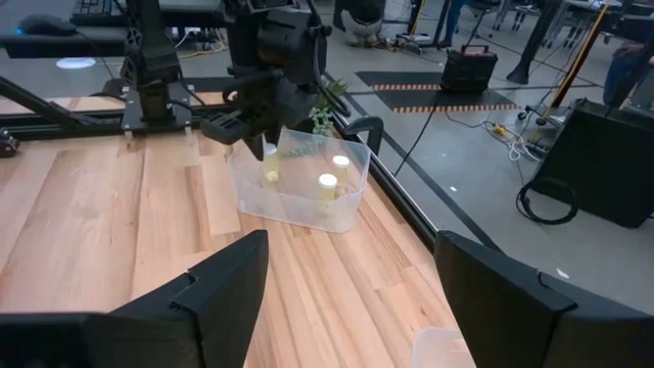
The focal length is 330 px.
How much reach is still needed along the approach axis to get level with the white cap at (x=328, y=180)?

approximately 35.5 cm

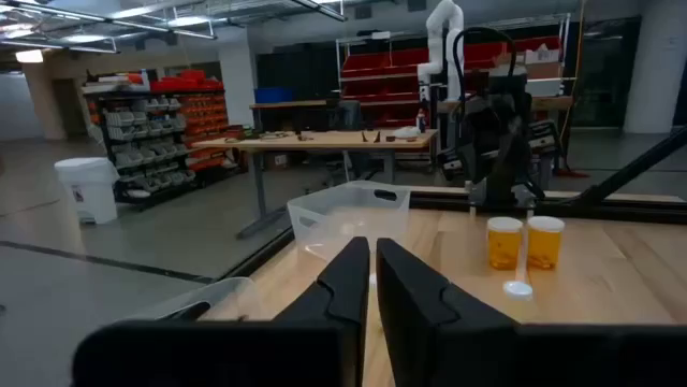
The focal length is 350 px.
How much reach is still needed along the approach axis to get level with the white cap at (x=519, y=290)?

approximately 28.4 cm

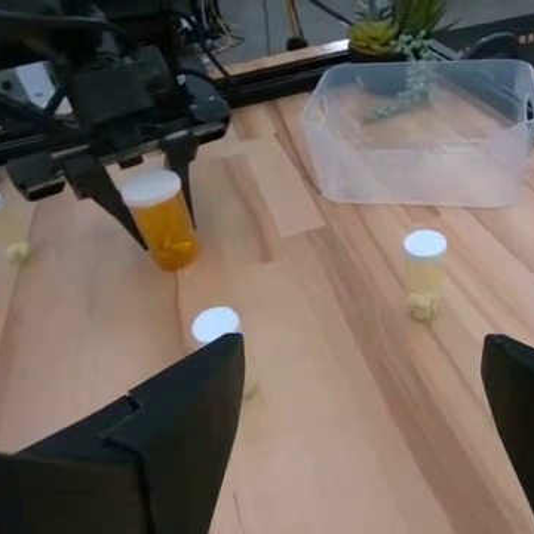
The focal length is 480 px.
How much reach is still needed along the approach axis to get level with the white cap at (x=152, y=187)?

approximately 28.4 cm

